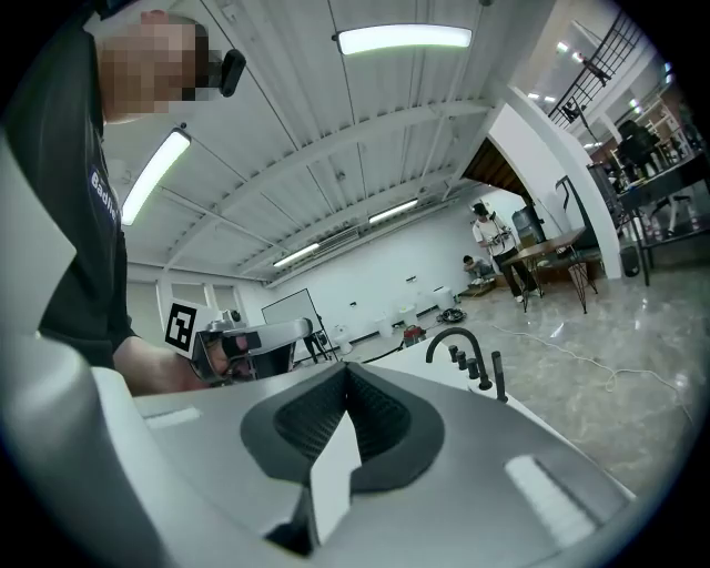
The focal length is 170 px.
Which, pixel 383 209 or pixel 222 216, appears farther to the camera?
pixel 383 209

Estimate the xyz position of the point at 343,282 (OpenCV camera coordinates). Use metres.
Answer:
(-0.253, 0.097, 4.739)

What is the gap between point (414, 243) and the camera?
4.591 m

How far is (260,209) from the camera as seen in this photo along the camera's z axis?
2359 mm

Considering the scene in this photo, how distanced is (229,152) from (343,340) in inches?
164.75

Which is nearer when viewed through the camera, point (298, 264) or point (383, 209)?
point (383, 209)

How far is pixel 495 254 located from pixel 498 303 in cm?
97.5

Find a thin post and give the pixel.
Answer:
(498, 375)

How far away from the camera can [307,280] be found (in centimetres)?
486.4

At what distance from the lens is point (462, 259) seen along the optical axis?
439.9cm

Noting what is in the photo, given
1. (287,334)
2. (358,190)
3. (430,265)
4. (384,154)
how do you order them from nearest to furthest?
(287,334) → (384,154) → (358,190) → (430,265)

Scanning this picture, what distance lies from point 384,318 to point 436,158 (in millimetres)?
3716

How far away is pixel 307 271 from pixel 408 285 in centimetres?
295.5

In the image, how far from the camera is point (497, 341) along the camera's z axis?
1535mm

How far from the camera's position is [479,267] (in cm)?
384.9

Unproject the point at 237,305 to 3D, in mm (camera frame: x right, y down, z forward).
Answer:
(-2867, 673, 3698)

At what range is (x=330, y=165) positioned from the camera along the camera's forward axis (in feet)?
6.975

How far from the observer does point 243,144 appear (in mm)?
1273
